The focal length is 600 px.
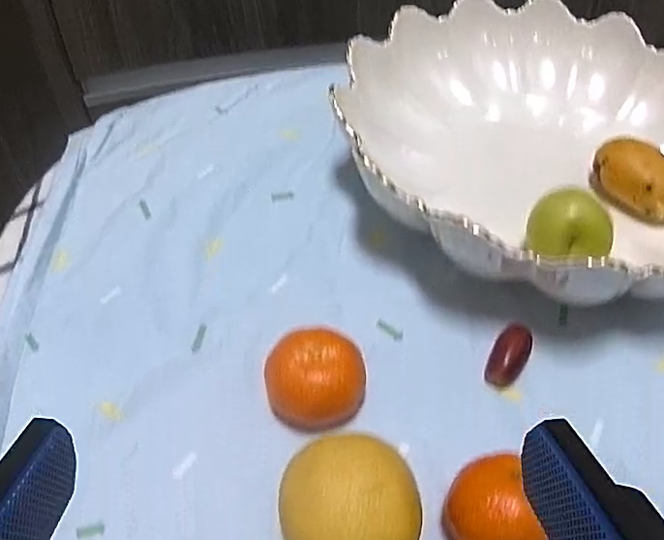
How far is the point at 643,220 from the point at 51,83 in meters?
0.593

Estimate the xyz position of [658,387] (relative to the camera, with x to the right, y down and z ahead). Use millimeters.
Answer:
(168, 60, 268)

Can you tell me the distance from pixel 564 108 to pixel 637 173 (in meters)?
0.111

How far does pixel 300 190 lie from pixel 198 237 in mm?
72

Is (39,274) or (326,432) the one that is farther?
(39,274)

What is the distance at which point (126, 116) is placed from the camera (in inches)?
17.33

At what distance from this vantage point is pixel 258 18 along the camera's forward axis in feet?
1.874

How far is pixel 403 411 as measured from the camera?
0.893 feet

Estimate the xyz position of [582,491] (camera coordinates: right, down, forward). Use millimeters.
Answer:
(41, 36, 86)

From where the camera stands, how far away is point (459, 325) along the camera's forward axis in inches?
11.95

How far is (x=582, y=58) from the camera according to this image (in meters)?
0.411

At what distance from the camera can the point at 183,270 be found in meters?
0.333

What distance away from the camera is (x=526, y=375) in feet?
0.923

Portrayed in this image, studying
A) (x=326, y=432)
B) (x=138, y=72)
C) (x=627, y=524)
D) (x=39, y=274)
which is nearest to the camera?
(x=627, y=524)

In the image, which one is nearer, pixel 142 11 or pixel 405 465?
pixel 405 465

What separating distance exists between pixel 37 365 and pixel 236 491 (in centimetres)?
13.0

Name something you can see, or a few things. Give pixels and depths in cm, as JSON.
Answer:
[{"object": "big yellow fruit", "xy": [349, 511], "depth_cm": 19.4}]

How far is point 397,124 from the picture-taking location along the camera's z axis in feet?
1.256
